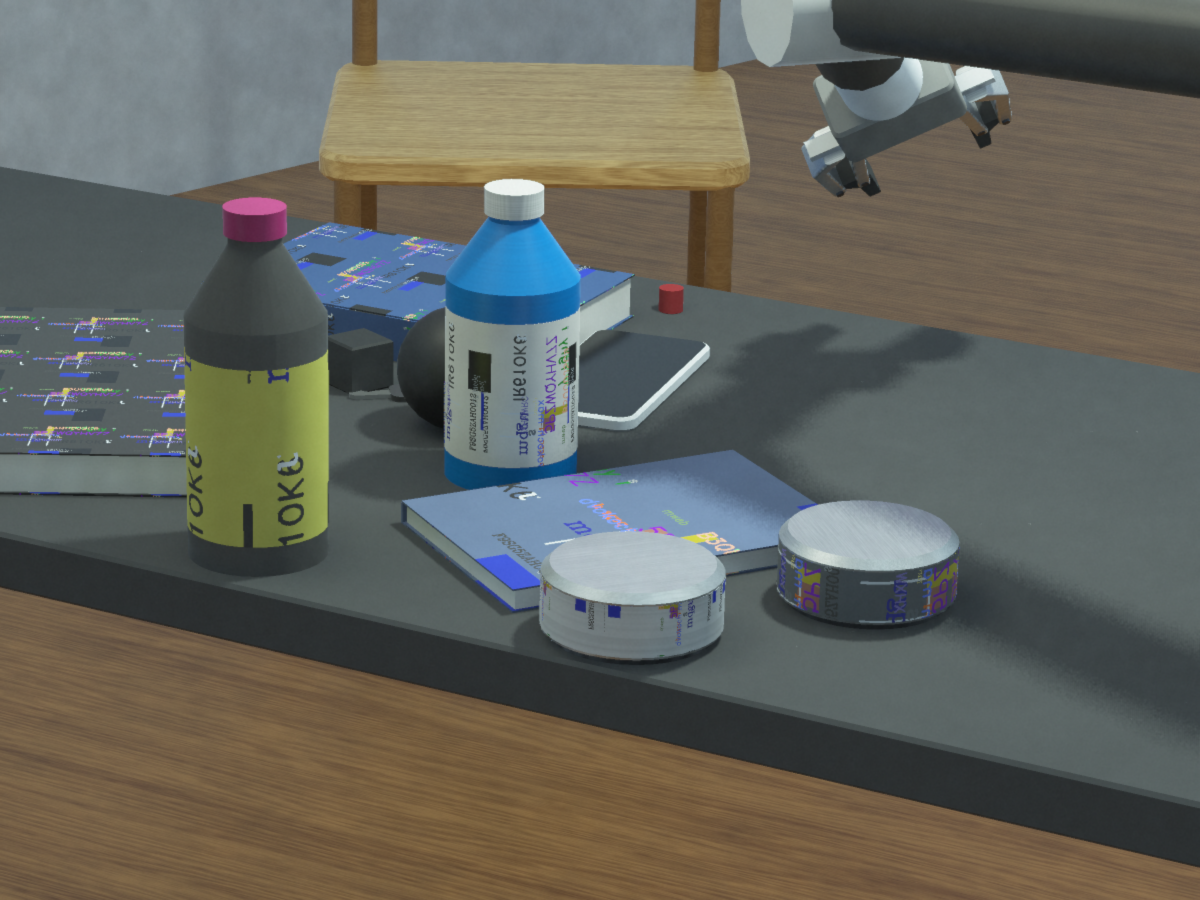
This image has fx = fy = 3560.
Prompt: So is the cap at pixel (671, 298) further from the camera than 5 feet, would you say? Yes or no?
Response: yes

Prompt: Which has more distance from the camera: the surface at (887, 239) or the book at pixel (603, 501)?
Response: the surface at (887, 239)

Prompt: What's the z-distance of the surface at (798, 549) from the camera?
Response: 5.4 feet

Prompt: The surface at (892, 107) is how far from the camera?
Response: 6.2 feet

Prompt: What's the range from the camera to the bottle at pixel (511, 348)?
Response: 5.9 feet

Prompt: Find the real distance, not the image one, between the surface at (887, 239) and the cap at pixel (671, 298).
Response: 9.6 feet

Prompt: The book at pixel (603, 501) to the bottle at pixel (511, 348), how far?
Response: 0.3 feet

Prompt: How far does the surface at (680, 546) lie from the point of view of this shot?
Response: 5.4 feet

